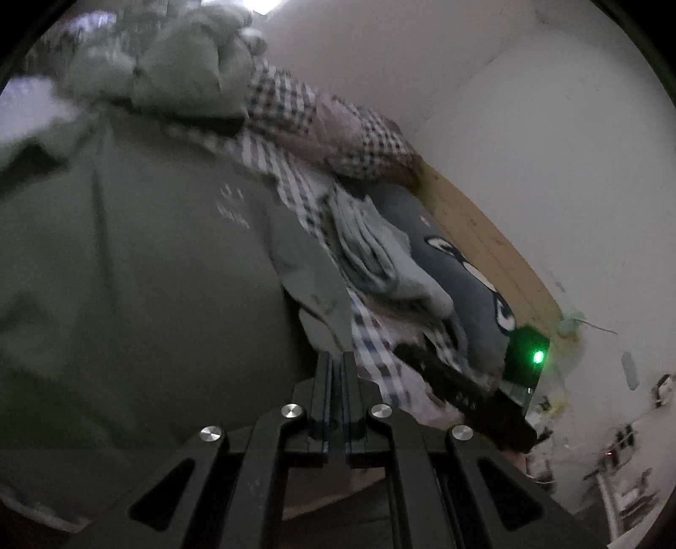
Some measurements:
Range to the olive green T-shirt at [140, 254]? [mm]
About 191 millimetres.
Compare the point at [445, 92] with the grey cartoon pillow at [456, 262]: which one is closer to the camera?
The grey cartoon pillow at [456, 262] is nearer.
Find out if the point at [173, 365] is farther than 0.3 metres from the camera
No.
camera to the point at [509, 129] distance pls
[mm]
It's about 939 millimetres away.
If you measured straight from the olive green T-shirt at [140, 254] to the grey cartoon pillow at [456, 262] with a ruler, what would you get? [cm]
Around 84.3 centimetres.
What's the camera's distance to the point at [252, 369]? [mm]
227 millimetres from the camera.
